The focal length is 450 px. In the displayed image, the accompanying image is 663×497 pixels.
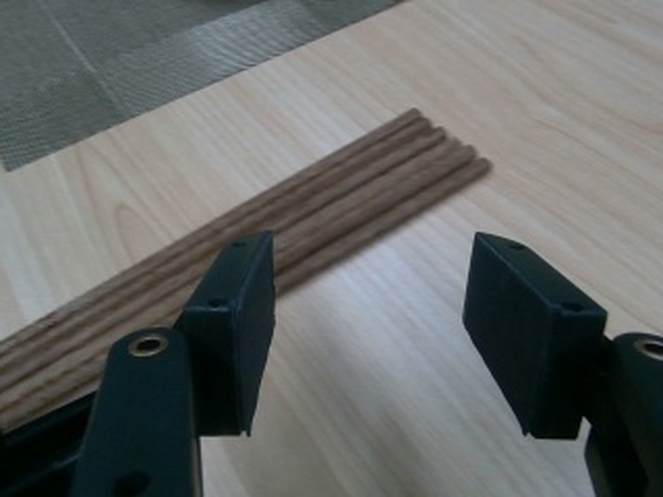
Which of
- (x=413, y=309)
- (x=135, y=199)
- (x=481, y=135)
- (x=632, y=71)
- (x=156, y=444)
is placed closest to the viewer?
(x=156, y=444)

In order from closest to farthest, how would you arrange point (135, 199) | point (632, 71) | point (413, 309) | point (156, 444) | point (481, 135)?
point (156, 444), point (413, 309), point (135, 199), point (481, 135), point (632, 71)

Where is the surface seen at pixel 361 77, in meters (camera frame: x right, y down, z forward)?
(0.015, -0.087, 0.230)

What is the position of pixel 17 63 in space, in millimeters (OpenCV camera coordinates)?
(-166, -98, 234)

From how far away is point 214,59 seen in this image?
9.33 inches

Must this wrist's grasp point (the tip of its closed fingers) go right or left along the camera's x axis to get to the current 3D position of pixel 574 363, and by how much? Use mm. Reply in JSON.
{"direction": "right", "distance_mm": 31}

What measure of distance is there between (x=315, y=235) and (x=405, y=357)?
0.181ft

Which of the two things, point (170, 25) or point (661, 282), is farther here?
point (170, 25)

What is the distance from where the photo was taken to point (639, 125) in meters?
0.21

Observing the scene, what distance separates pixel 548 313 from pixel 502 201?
0.12 meters

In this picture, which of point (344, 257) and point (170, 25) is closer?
point (344, 257)

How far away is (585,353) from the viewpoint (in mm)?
71

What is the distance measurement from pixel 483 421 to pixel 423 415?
18mm

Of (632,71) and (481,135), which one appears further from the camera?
(632,71)

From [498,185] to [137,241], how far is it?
148 millimetres

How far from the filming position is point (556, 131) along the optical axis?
0.21 meters

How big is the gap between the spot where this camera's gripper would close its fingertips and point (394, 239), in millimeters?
65

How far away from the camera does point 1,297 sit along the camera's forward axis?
0.523 feet

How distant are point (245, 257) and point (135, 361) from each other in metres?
0.03

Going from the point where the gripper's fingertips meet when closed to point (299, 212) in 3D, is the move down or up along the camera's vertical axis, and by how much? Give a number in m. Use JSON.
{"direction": "up", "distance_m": 0.020}

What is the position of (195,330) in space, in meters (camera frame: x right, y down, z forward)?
(-0.021, 0.013, 0.071)

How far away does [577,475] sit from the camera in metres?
0.13

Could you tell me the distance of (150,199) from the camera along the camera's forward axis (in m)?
0.18

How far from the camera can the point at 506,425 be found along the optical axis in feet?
0.45

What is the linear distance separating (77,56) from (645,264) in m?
0.28

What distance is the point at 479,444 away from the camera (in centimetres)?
13.4

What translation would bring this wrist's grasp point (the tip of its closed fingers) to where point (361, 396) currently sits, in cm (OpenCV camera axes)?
(0.2, 4.0, 2.9)
